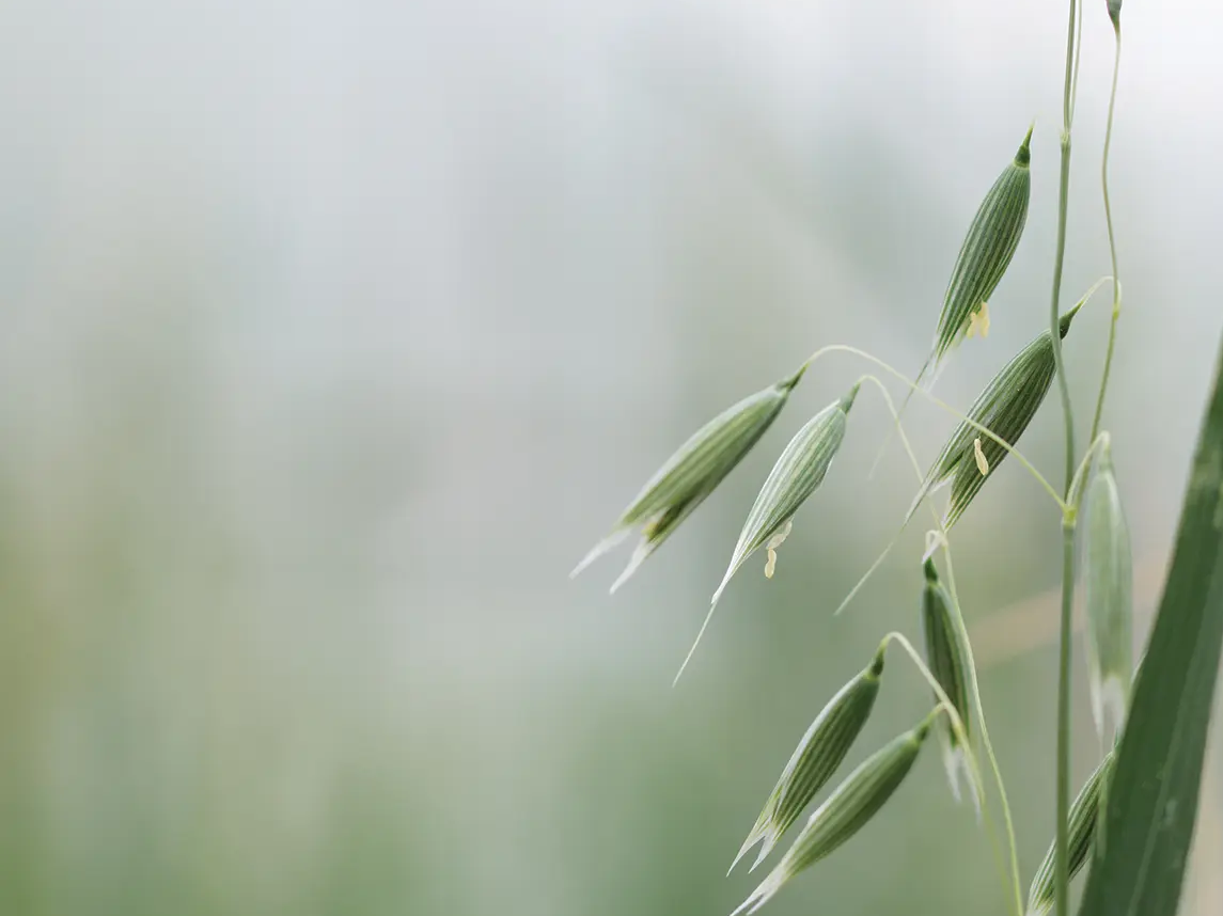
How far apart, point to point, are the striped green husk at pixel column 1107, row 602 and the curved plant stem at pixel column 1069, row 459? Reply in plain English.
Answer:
A string stretched from the striped green husk at pixel column 1107, row 602 to the curved plant stem at pixel column 1069, row 459 would measure 1.2 centimetres.
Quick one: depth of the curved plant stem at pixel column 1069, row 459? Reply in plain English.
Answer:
The curved plant stem at pixel column 1069, row 459 lies at roughly 11.5 centimetres from the camera.
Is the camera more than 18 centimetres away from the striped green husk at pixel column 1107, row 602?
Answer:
no
